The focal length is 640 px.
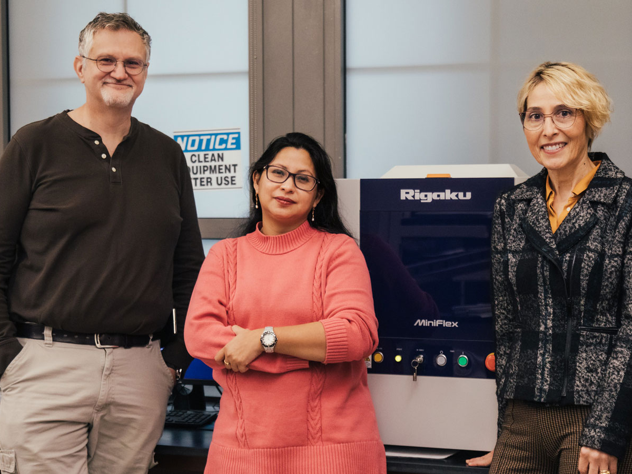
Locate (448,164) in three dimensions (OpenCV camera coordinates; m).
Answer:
(0.53, -0.29, 2.54)

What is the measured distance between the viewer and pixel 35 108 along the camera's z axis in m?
2.97

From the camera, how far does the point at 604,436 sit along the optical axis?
1.26 m

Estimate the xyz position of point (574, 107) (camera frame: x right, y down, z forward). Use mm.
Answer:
(561, -281, 1386)

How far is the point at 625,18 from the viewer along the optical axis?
2324 millimetres

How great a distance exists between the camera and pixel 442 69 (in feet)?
8.32

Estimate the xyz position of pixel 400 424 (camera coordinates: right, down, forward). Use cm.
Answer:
(23, 50, 172)

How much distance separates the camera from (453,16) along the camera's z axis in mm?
2516

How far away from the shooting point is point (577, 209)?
1.39 m

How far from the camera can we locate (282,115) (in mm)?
2621

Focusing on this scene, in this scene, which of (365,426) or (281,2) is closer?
(365,426)

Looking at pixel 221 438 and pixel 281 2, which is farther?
pixel 281 2

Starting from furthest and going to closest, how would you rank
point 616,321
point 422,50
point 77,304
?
point 422,50 > point 77,304 > point 616,321

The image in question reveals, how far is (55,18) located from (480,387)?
2.50 m

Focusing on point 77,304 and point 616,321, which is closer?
point 616,321

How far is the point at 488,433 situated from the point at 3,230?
53.7 inches

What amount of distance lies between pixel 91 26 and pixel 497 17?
1.53m

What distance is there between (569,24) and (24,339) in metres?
2.14

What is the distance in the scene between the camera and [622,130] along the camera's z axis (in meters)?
2.33

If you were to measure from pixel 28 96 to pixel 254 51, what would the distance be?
1.14 meters

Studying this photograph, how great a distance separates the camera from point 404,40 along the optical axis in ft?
8.46

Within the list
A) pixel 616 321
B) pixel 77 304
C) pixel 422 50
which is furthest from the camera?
pixel 422 50

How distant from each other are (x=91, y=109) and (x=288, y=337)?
2.83ft
